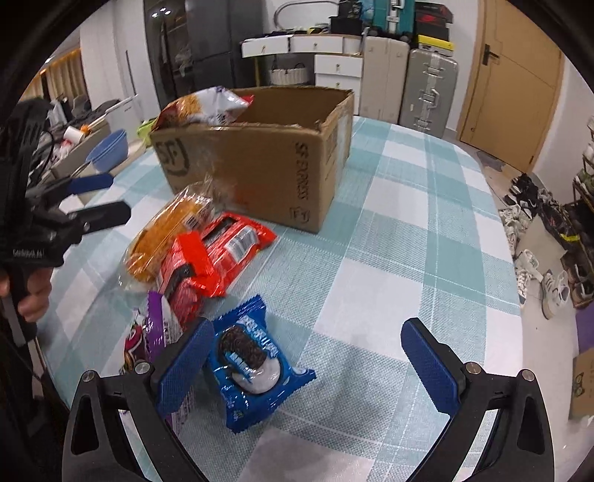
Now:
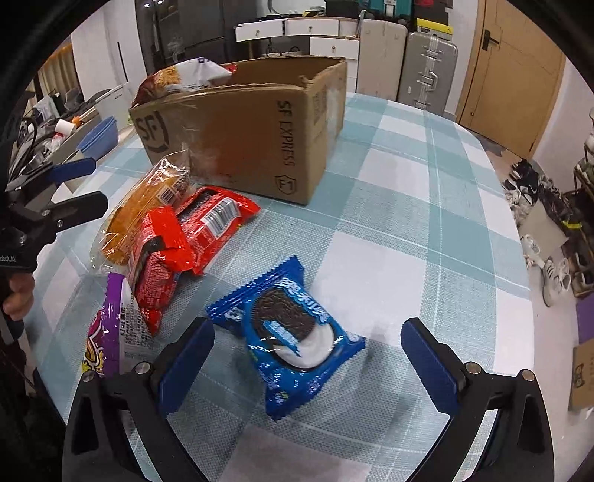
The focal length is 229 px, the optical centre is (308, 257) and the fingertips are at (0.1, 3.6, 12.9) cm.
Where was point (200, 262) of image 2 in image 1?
[223, 284]
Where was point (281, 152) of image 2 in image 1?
[297, 187]
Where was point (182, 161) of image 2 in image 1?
[205, 190]
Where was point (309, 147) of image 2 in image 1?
[321, 184]
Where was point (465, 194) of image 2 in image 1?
[462, 219]
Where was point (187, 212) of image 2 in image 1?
[210, 238]
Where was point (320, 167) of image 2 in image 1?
[329, 198]
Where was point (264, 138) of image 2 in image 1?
[282, 174]
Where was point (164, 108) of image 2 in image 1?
[186, 137]
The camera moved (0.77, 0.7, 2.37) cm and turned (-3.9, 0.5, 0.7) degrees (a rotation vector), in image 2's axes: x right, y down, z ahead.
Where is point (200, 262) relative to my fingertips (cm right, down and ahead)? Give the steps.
In image 1: (223, 284)
Lens distortion: too large to triangulate
Depth ≈ 15.0 cm
Right of the camera ≈ -7.7 cm
Down from the camera ≈ 0.4 cm
Offset = (right, down, depth) − fingertips = (-7.7, 0.4, 15.0) − (0.1, 3.6, 12.9) = (-7.8, -3.2, 2.1) cm
Between the fingers? no
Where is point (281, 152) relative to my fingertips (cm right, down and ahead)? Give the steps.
In image 1: (297, 187)
Lens distortion: too large to triangulate
Depth ≈ 14.9 cm
Right of the camera ≈ -1.9 cm
Down from the camera ≈ -7.4 cm
Offset = (right, down, depth) − fingertips = (-1.9, -7.4, 14.9) − (0.1, 3.6, 12.9) = (-2.0, -11.0, 2.0) cm
Between the fingers? no
